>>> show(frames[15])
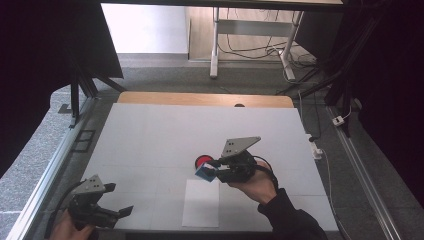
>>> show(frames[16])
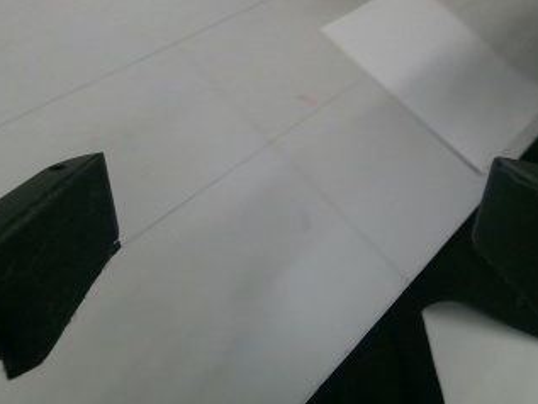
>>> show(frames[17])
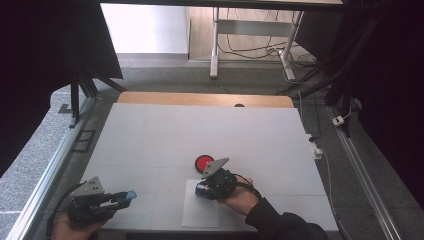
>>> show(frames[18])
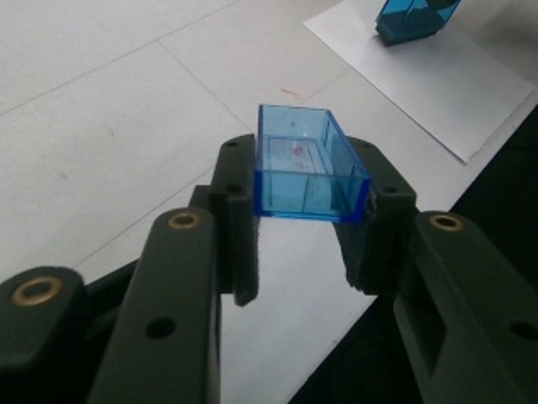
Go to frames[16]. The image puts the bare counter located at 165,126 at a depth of 20.7 cm.
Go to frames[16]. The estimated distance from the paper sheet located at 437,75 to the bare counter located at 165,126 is 19.2 cm.
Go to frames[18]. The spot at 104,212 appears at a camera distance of 17.9 cm.
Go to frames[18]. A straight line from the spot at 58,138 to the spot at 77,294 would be 15.9 cm long.
